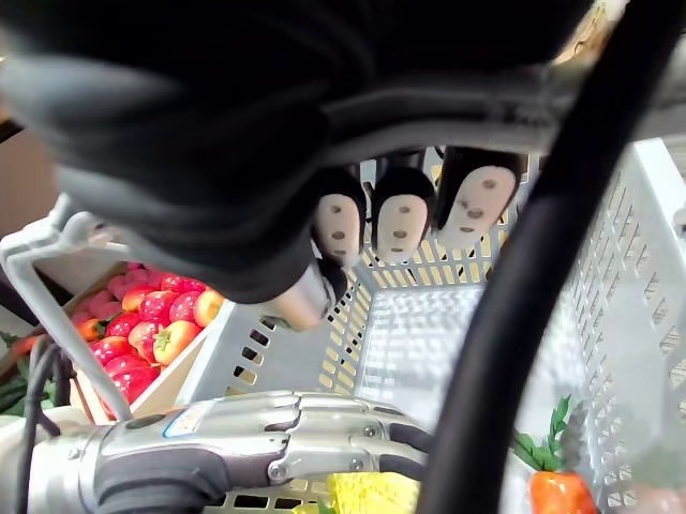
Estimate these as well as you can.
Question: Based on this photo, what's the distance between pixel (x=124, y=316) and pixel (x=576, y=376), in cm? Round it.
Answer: About 82 centimetres apart.

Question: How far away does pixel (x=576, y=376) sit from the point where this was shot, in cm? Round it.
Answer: 29 centimetres, roughly.

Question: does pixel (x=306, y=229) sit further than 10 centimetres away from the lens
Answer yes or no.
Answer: no

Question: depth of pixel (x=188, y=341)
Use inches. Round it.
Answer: Depth: 23 inches.

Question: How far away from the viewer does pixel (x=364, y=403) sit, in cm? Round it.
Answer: Somewhere near 18 centimetres.

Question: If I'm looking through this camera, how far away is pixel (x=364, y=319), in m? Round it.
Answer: Looks like 0.40 metres.

